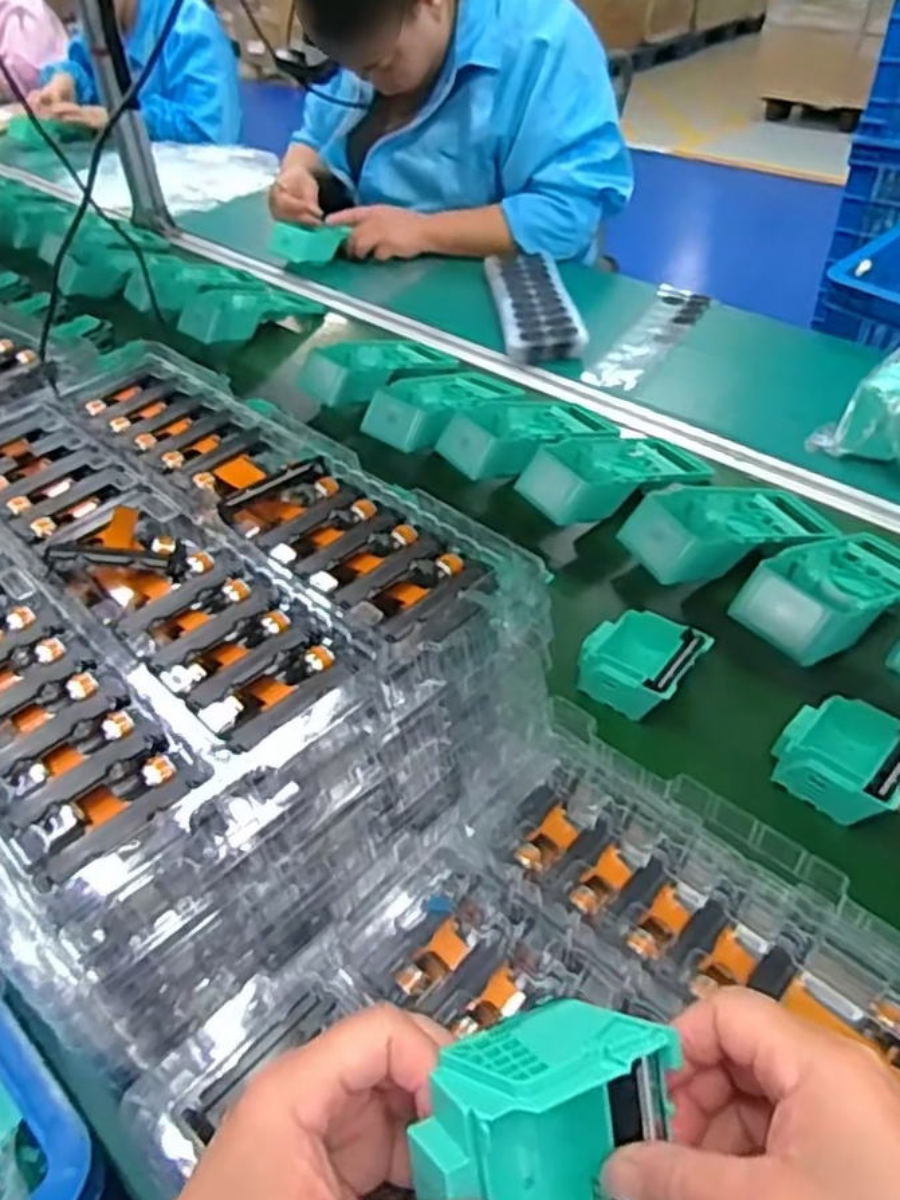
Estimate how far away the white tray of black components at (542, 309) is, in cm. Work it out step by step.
Edges: (520, 253), (548, 363)
Actual span ≈ 14.7 cm
Span in pixels = √((548 - 520)² + (363 - 253)²) = 114 px
Focal length ≈ 830 px
Distance = focal length × actual span / span in pixels = 830 × 14.7 / 114 = 107.0 cm
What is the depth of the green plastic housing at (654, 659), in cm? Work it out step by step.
Edges: (668, 619), (601, 704)
Actual span ≈ 8.1 cm
Span in pixels = √((668 - 601)² + (704 - 619)²) = 108 px
Distance = focal length × actual span / span in pixels = 830 × 8.1 / 108 = 62.2 cm
